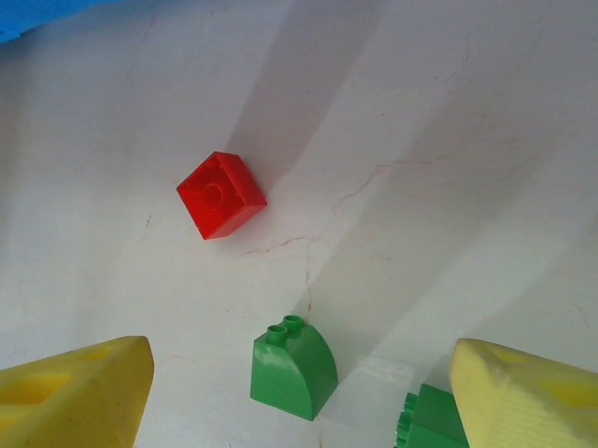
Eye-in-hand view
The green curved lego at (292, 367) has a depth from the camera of 157mm.
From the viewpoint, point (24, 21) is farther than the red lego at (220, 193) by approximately 39mm.
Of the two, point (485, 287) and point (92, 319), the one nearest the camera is point (485, 287).
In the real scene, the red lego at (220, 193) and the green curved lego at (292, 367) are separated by 86mm, point to point.
